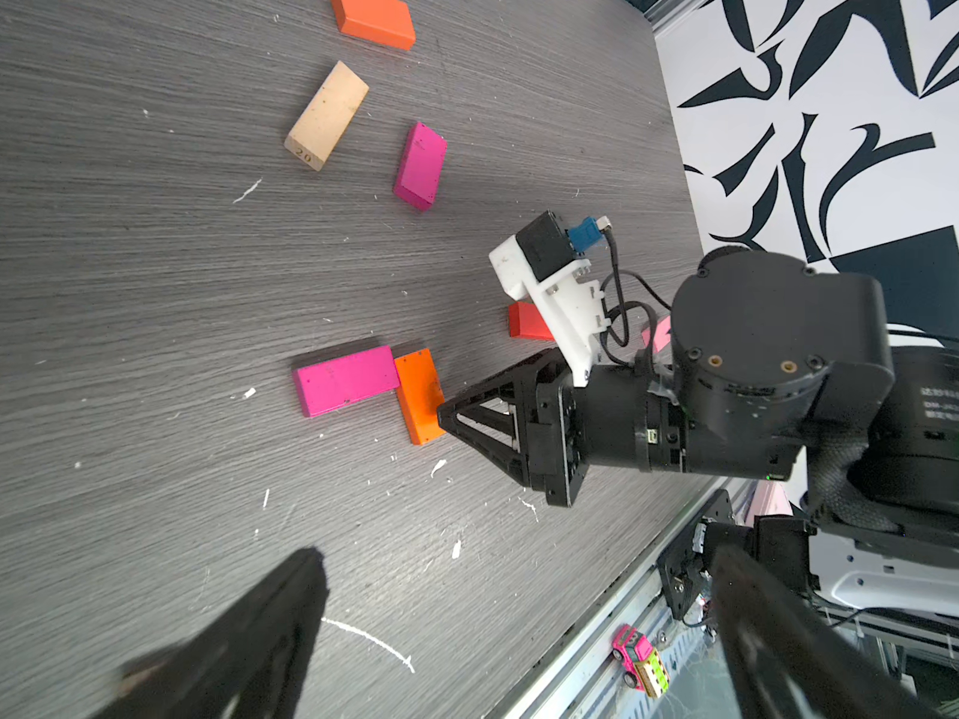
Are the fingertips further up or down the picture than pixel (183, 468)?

down

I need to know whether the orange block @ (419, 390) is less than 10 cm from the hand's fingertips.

no

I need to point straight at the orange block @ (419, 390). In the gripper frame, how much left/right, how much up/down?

left 6.3 cm, down 6.8 cm

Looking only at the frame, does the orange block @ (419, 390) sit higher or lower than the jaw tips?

higher

